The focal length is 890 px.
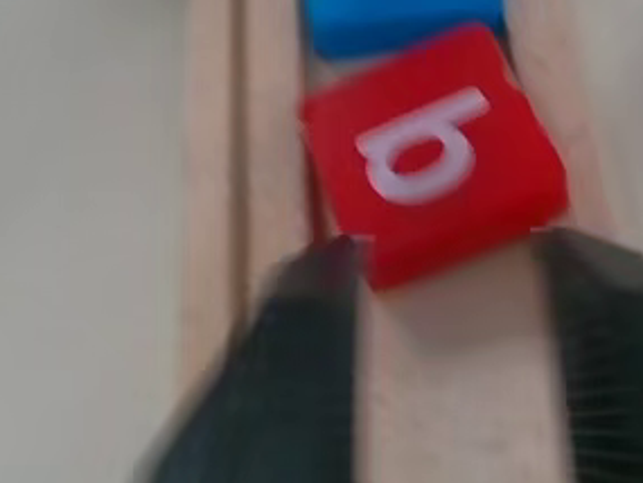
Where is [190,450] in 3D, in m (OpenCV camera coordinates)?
(-0.010, 0.016, 0.069)

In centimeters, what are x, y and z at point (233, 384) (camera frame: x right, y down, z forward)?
(-0.7, 1.1, 7.1)

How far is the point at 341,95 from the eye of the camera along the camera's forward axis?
12.5cm

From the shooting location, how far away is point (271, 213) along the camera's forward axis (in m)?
0.13

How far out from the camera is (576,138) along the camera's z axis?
133mm

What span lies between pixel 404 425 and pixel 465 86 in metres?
0.05

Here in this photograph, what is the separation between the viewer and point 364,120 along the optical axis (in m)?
0.12

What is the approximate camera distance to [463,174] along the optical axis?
117 millimetres

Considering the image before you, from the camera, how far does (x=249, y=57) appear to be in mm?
147

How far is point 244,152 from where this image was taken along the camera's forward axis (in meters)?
0.14

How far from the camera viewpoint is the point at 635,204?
0.13 meters

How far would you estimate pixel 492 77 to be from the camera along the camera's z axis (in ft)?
0.41

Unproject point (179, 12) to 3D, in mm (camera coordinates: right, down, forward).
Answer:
(-25, -41, 160)
